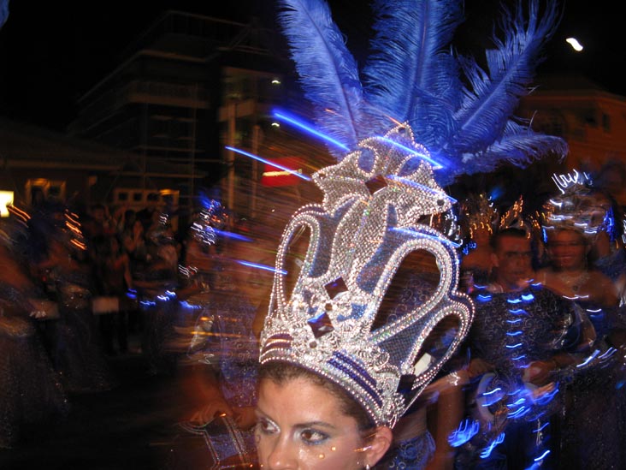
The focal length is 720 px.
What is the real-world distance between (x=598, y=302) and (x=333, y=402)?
2960mm

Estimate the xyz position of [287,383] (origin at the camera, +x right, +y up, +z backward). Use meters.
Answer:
(-0.07, -0.41, -1.97)

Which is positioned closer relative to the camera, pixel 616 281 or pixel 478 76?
pixel 478 76

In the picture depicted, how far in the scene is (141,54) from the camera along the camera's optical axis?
12.3m

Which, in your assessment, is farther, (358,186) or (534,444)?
(534,444)

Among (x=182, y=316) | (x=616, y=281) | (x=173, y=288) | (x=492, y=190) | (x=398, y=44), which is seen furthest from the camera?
(x=173, y=288)

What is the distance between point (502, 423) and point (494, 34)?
78.3 inches

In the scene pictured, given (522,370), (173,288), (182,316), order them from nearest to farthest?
(522,370)
(182,316)
(173,288)

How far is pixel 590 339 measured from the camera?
4039 millimetres

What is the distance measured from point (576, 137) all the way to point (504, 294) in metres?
6.79

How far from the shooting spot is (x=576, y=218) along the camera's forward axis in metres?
4.73

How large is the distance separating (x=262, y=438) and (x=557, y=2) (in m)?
1.82

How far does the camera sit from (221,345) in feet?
12.1

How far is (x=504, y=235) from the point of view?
4.37 meters

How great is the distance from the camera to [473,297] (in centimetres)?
389

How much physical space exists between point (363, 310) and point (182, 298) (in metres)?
5.58

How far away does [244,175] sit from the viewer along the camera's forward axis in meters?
5.12

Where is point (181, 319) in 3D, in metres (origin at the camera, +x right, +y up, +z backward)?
(-1.21, -0.78, -6.62)

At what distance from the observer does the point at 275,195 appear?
3.22 meters

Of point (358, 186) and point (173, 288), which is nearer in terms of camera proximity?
point (358, 186)

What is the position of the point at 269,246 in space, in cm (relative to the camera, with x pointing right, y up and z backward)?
(-20, -5, -332)

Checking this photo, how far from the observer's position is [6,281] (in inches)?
237

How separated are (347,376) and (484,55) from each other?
146cm
